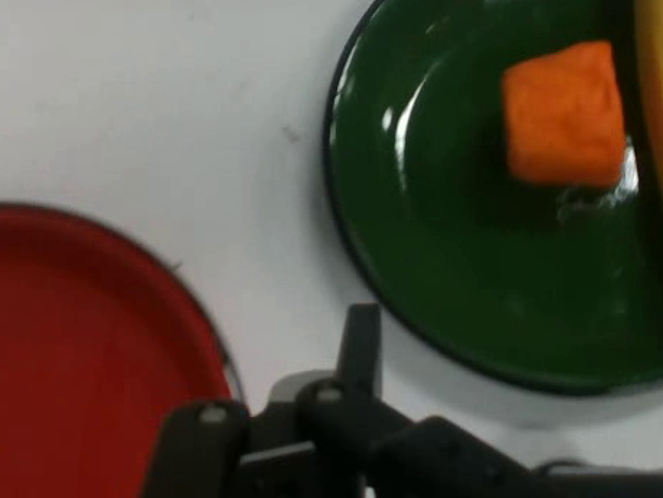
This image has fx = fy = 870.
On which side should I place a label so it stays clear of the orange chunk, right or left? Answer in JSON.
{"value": "left"}
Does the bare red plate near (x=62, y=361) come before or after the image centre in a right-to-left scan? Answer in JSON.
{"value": "after"}
